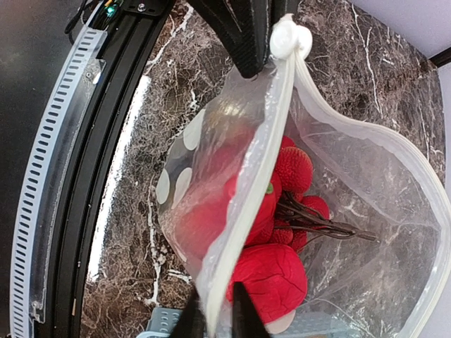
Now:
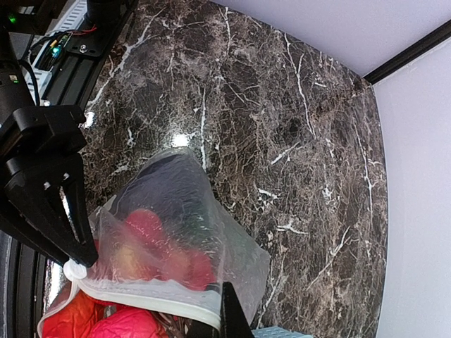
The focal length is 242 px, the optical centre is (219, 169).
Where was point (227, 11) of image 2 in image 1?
out of view
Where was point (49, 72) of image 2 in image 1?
[104, 32]
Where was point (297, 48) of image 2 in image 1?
[364, 20]
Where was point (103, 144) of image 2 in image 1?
[164, 106]
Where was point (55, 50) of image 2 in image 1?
[110, 10]
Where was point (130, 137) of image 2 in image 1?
[194, 100]
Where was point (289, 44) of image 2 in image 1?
[357, 15]
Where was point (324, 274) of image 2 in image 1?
[376, 262]
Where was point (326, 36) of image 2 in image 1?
[393, 12]
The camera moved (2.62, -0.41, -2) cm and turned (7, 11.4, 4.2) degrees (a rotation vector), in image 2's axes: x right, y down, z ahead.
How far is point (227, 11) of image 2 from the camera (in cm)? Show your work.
Same point in image 1: out of view, so can't triangulate
Depth by eye ~ 48.2 cm
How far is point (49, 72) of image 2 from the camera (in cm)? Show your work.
Same point in image 1: (104, 32)
Lens distortion: too large to triangulate
Depth by eye ~ 30.7 cm
